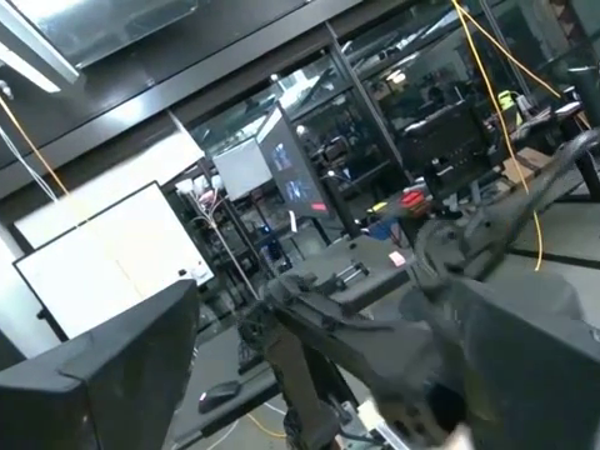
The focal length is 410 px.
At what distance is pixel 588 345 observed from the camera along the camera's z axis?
0.225ft

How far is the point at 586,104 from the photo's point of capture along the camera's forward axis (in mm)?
2396

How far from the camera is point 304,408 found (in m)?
0.582

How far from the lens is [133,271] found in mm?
3069

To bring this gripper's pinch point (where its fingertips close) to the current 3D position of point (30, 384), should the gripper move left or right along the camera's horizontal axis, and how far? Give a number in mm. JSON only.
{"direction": "left", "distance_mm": 46}

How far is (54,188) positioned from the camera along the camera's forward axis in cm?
329.3

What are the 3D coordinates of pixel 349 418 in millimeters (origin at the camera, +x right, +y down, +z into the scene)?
(96, 377, 792)

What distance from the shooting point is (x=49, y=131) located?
323.1 cm

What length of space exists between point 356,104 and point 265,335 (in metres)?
3.585

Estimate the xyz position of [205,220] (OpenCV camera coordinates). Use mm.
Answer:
(-779, -36, 3341)

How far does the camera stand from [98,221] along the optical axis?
3.021 m

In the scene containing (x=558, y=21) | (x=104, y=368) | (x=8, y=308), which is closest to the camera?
(x=104, y=368)

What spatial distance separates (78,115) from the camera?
10.721 feet

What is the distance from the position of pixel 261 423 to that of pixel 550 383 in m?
2.830

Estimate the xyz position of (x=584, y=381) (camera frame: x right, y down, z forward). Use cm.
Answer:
(4.6, 2.5, 6.5)

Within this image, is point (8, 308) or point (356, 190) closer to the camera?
point (8, 308)

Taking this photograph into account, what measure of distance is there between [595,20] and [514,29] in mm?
961

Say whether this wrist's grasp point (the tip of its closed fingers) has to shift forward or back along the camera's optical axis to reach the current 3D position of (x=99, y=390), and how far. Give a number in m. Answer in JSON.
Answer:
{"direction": "back", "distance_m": 0.048}

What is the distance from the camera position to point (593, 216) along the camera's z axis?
9.209ft

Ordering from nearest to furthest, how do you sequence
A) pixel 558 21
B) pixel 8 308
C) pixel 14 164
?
pixel 8 308, pixel 14 164, pixel 558 21

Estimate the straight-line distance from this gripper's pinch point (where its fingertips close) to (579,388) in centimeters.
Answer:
5.7

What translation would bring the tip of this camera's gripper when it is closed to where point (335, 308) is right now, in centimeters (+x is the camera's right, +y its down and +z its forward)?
(2.5, 6.0, 27.9)

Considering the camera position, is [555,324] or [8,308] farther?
[8,308]

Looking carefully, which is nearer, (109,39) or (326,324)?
(326,324)

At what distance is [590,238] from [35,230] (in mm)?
4085

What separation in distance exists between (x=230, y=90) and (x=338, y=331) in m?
3.515

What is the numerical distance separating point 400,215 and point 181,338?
8.071 feet
